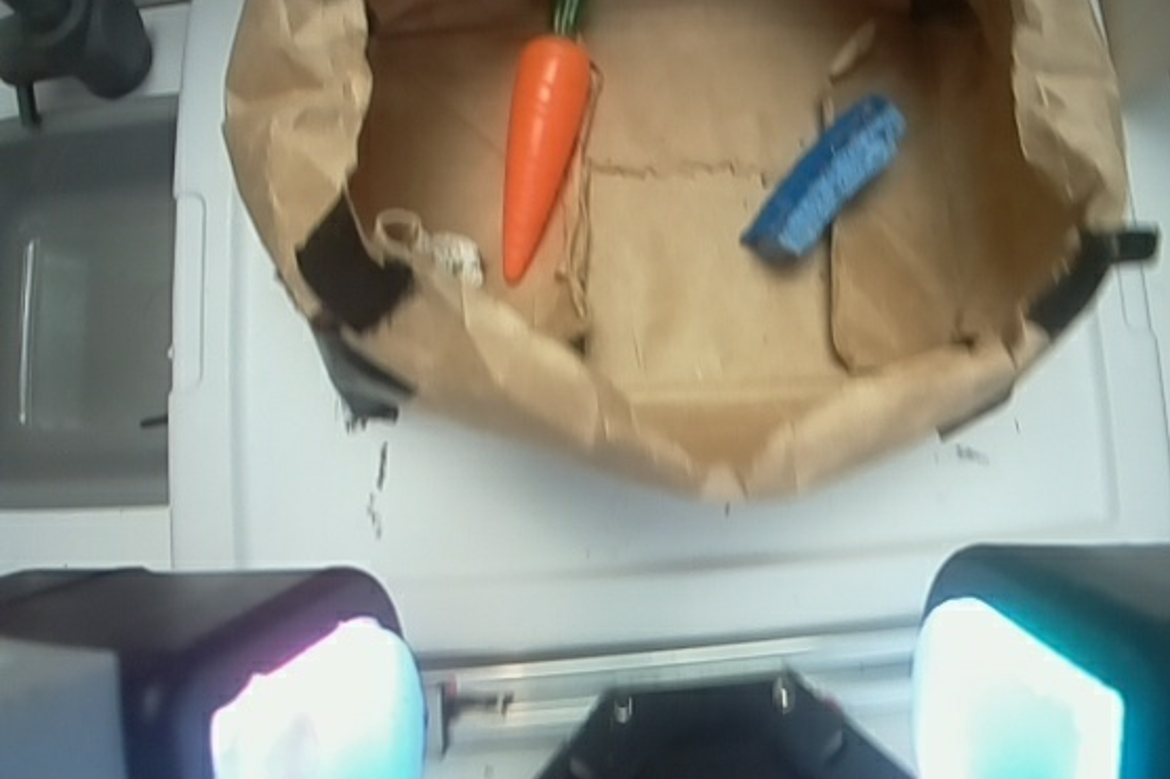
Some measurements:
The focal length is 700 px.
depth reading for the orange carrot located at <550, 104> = 26.7 centimetres
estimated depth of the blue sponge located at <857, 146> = 26.1 centimetres
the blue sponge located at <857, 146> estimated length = 7.5 centimetres
